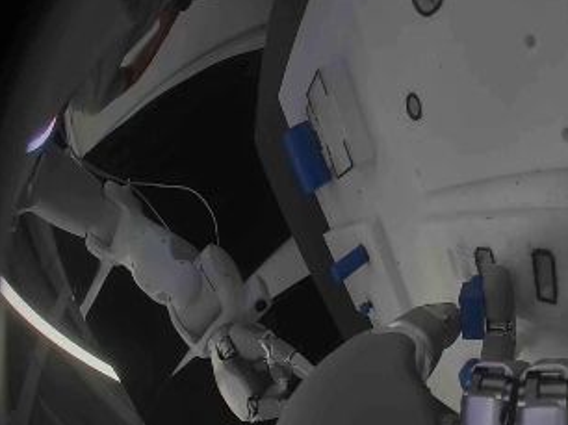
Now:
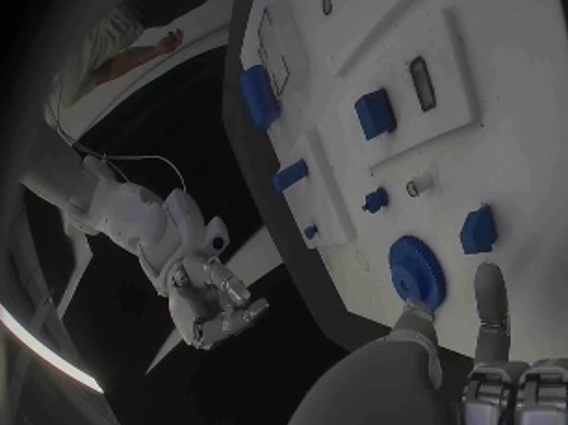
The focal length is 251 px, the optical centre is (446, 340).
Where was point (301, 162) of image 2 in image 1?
[361, 248]
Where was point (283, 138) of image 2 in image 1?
[333, 203]
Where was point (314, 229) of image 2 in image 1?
[369, 305]
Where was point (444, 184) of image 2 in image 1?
[539, 351]
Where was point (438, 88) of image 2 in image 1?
[564, 292]
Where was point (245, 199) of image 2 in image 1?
[274, 209]
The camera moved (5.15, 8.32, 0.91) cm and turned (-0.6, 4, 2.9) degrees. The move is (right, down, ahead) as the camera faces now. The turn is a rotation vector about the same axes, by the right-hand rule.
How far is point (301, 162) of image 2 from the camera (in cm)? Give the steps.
In image 1: (361, 248)
Lens distortion: too large to triangulate
Depth ≈ 21.7 cm
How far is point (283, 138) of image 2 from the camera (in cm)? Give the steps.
In image 1: (333, 203)
Lens distortion: too large to triangulate
Depth ≈ 24.6 cm
